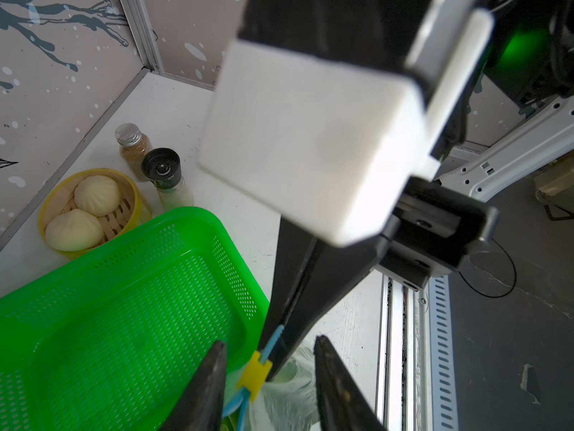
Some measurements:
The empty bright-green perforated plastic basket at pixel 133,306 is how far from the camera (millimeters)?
400 mm
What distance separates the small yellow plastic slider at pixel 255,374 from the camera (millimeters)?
108 mm
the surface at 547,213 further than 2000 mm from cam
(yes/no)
No
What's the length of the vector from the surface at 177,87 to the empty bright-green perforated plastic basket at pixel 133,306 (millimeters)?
546 mm
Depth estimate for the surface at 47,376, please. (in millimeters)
341 mm
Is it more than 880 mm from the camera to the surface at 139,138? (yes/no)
No
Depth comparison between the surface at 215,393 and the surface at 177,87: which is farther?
The surface at 177,87
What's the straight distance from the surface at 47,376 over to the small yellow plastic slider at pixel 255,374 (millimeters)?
449 mm
